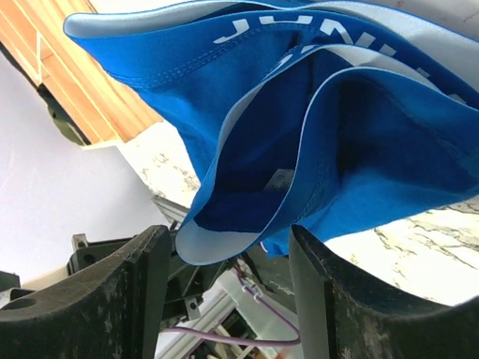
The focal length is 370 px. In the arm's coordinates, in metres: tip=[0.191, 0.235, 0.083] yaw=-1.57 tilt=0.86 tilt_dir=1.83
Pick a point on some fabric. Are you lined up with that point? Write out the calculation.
Fabric: pixel (337, 117)
Going straight down, the gripper lands at: (343, 137)
Gap right in the image ≈ 0.002 m
Gap up in the image ≈ 0.028 m
Image right, in the arm's axes = (cos(yaw), sin(yaw)) = (cos(-1.57), sin(-1.57)) = (0.001, -1.000)
Image up, in the arm's axes = (-sin(yaw), cos(yaw)) = (1.000, 0.001)
Move = gap right · image right + gap up · image up = 0.002 · (0.001, -1.000) + 0.028 · (1.000, 0.001) = (0.028, -0.002) m
New position = tip + move = (0.191, 0.235) + (0.028, -0.002) = (0.219, 0.233) m
Length of the move = √(0.028² + (-0.002)²) = 0.028 m
Lined up (within 0.02 m)? 0.028 ≥ 0.02, so no
